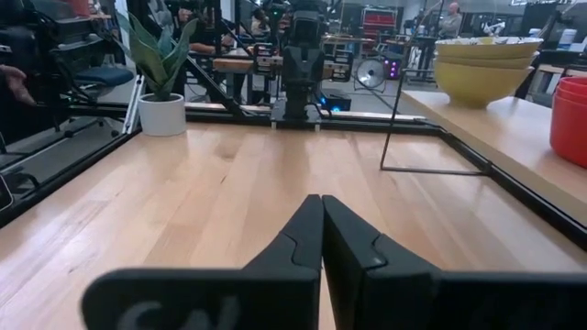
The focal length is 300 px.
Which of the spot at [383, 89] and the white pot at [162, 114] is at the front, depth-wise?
Closer: the white pot at [162, 114]
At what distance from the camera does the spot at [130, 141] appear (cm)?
Looks like 62.8 cm.
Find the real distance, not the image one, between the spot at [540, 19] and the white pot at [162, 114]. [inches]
Close to 179.3 in.
